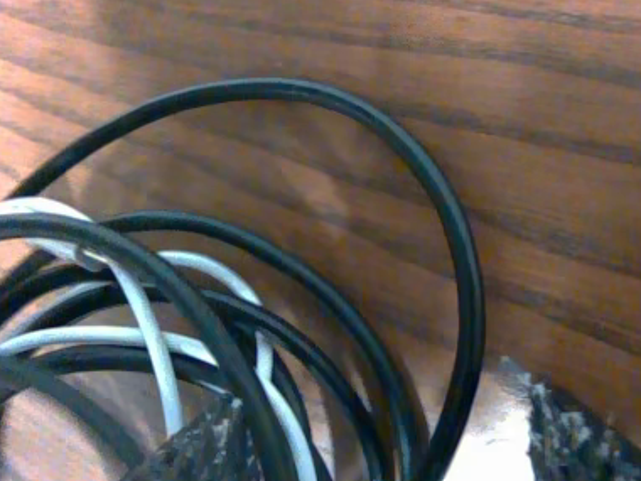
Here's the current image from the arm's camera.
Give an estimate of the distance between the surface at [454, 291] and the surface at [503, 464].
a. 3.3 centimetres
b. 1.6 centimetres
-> a
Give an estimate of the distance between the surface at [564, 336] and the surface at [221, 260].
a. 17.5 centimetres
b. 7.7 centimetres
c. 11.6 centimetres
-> b
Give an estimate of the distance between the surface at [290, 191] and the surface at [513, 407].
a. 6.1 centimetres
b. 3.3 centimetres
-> a
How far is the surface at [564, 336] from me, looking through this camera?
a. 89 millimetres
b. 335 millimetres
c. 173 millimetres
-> a
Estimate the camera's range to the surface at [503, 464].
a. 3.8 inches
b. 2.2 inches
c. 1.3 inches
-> a
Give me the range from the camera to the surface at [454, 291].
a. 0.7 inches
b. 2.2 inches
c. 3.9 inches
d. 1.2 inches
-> c
